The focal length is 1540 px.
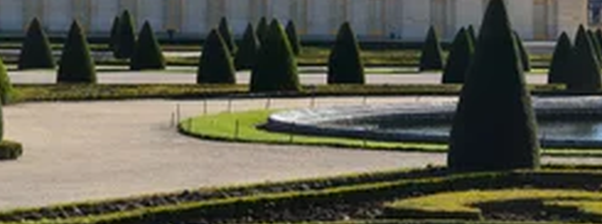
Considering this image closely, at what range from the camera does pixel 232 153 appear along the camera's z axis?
58.2ft

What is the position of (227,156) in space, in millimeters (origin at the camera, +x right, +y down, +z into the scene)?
(-821, 494, 17428)

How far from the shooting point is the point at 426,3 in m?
74.8

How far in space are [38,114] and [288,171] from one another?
378 inches

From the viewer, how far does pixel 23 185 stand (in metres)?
14.7

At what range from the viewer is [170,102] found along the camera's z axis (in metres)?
28.0

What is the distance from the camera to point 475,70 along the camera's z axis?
1474 cm

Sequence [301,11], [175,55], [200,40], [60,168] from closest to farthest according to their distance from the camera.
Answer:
[60,168] < [175,55] < [200,40] < [301,11]

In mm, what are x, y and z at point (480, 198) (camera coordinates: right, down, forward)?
(1488, 717, 12736)

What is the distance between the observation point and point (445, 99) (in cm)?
2947

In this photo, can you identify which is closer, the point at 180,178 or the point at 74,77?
the point at 180,178

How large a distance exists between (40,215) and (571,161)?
6897mm

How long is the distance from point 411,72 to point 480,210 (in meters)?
29.5

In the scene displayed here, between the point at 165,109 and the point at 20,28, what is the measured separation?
137 ft

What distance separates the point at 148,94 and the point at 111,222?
56.5 feet

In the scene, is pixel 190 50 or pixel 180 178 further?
pixel 190 50

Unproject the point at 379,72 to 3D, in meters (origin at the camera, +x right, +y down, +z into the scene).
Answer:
(2.10, -1.05, 41.13)

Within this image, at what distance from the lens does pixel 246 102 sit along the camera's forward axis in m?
28.3

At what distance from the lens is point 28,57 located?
3925cm

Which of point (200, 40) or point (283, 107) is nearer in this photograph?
point (283, 107)

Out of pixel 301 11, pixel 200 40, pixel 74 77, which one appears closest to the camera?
pixel 74 77

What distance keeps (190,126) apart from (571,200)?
959 centimetres

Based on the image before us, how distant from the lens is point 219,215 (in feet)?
40.2
